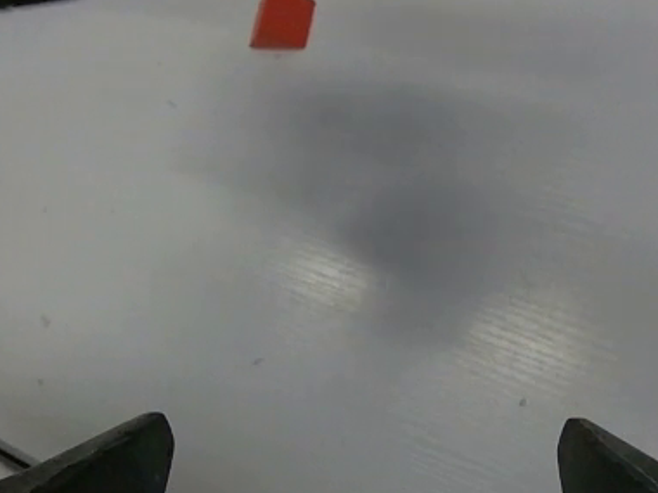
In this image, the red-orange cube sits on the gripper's left.
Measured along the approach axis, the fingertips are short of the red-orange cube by 0.315 meters.
